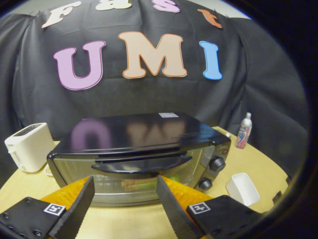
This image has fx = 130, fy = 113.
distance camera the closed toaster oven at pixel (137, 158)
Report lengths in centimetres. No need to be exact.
16 centimetres

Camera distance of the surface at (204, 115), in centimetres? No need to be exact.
80 centimetres

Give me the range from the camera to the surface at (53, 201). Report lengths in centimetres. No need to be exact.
5 centimetres

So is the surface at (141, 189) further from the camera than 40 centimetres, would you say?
nope

